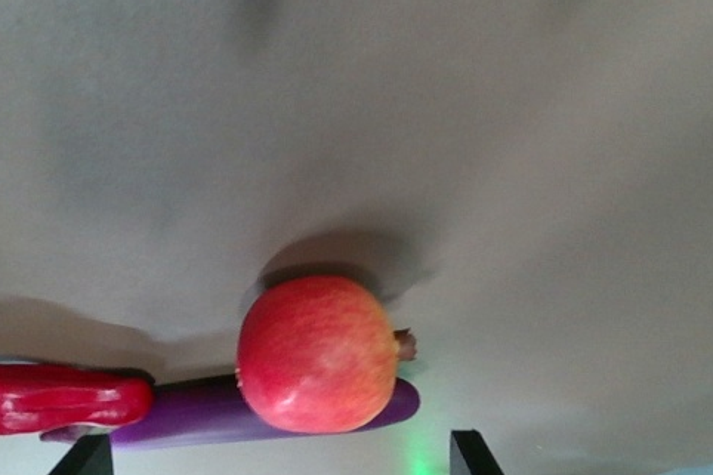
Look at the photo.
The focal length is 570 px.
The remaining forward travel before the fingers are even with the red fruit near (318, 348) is 8.6 centimeters.
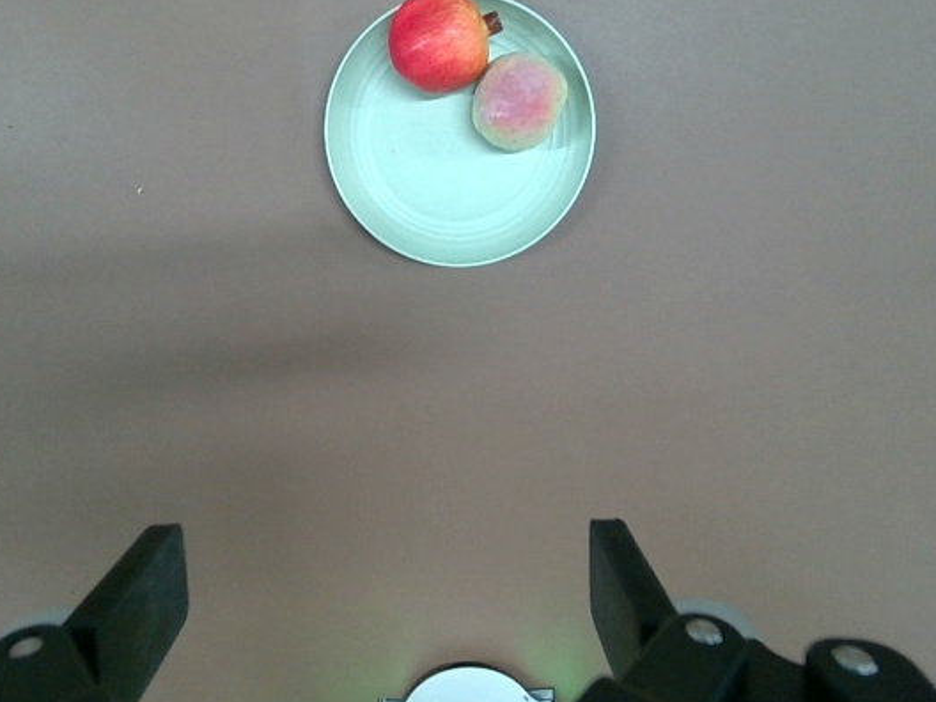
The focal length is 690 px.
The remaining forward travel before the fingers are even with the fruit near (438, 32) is 36.9 centimeters.
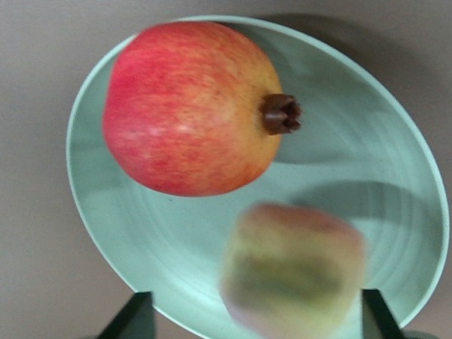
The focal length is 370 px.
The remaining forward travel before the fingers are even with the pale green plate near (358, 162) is 4.0 centimeters.
